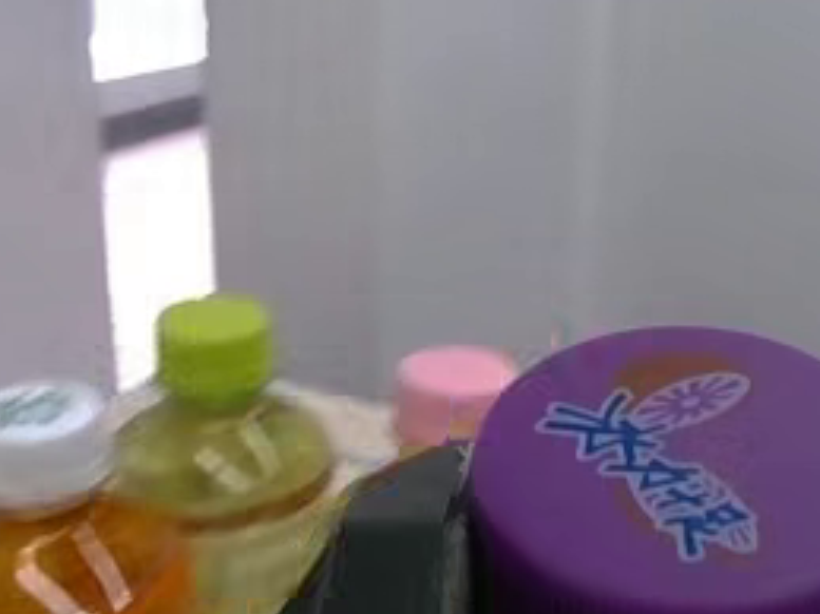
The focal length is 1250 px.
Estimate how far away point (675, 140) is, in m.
0.958
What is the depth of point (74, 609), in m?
0.287
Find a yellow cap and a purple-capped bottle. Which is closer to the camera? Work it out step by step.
Yellow cap: at (216, 359), depth ≈ 32.4 cm
Purple-capped bottle: at (694, 501), depth ≈ 8.1 cm
Comparison: 8.1 < 32.4
Closer: purple-capped bottle
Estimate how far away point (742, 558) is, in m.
0.076
